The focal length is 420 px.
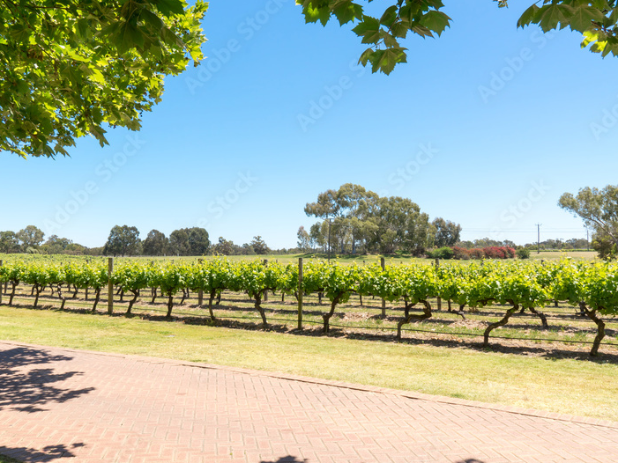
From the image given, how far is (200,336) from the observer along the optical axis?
43.5ft

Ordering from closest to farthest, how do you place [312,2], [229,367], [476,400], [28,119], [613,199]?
[312,2] → [28,119] → [476,400] → [229,367] → [613,199]

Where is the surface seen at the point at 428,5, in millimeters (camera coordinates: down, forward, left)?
(-1518, 2841, -796)

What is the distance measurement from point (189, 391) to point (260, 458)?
9.23ft

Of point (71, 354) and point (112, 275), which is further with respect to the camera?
point (112, 275)

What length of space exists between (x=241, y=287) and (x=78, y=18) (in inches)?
552

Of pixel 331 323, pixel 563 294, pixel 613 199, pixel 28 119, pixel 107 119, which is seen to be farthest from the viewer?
pixel 613 199

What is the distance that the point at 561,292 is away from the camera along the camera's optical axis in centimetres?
1232

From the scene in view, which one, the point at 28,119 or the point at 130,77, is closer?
the point at 28,119

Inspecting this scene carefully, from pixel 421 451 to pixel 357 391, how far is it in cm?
235

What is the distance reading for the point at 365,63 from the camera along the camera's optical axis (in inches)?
124

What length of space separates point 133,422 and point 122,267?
628 inches

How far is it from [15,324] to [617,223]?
217ft

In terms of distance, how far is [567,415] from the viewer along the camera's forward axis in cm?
619

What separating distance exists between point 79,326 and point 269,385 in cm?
1096

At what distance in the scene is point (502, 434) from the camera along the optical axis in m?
5.50

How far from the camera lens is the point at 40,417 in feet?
19.0

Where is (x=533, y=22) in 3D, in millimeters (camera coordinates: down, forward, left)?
(-1394, 2858, -1486)

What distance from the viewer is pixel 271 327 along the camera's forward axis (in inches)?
602

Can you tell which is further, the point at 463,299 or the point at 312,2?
the point at 463,299

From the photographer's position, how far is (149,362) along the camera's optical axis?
9159 mm

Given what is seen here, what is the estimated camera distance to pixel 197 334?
45.3ft

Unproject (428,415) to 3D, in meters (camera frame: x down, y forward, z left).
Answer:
(2.60, 6.17, -1.67)
